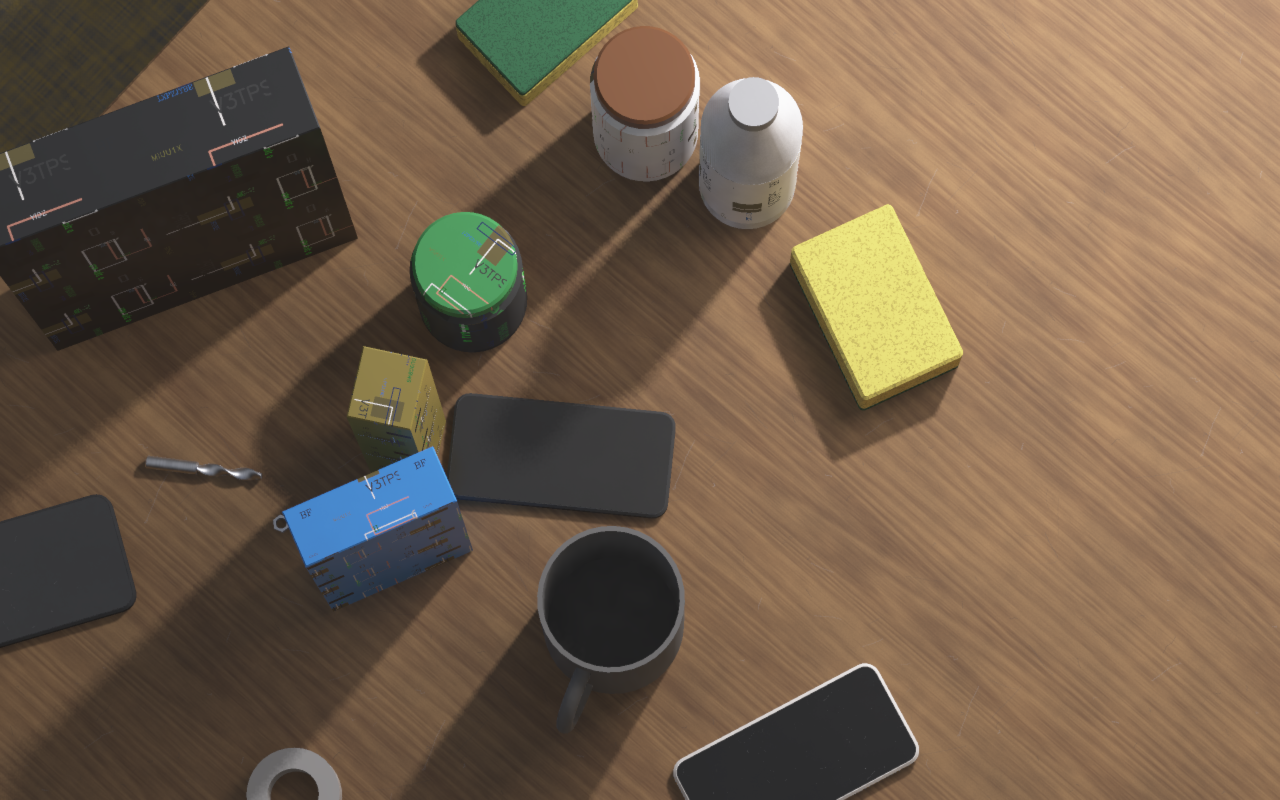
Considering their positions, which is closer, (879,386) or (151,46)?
(879,386)

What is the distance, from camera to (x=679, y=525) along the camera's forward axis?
243.3cm

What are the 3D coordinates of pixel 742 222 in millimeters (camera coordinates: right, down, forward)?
(65, -113, 2453)

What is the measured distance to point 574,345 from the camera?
245.6 cm

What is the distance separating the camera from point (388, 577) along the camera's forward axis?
7.846 ft

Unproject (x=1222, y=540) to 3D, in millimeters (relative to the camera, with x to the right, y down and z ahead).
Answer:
(368, 89, 2429)

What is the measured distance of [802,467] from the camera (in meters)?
2.440

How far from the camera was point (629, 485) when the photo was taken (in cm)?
243.0

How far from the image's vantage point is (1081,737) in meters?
2.406

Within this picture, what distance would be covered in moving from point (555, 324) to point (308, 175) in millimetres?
240

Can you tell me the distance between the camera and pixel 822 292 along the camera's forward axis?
242.2cm

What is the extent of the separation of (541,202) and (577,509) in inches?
7.98

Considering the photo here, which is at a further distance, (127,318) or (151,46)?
(151,46)

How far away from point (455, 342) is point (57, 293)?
0.257 m

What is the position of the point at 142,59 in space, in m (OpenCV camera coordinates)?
(-0.436, -0.299, 3.372)

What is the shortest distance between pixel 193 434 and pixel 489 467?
191 millimetres

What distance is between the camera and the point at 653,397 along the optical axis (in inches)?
96.43

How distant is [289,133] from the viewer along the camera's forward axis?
2201mm

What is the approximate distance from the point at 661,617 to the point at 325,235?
0.321 m

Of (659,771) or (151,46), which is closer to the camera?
(659,771)

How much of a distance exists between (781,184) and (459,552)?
12.08 inches
